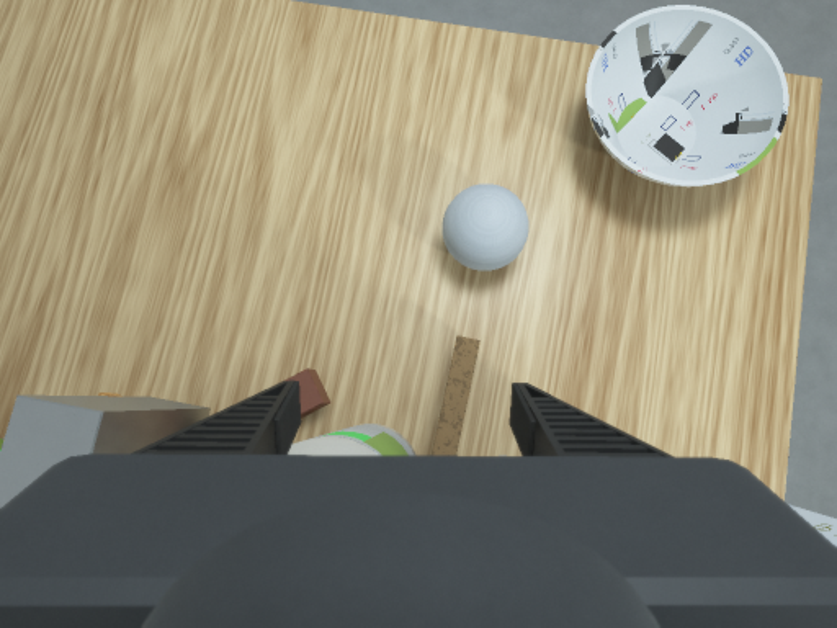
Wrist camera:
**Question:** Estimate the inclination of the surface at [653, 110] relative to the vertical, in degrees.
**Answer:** 90 deg.

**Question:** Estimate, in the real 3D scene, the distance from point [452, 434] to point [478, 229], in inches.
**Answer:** 4.9 inches.

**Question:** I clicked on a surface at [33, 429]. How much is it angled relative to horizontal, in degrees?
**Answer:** 0 deg.

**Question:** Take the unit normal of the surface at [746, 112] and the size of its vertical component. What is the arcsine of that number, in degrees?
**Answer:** 34 deg.

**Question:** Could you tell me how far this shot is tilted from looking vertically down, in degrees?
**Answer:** 10 deg.

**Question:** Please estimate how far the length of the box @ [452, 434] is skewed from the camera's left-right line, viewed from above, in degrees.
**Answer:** 77 deg.

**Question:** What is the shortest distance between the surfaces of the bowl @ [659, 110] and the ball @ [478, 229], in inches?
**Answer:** 2.4 inches.

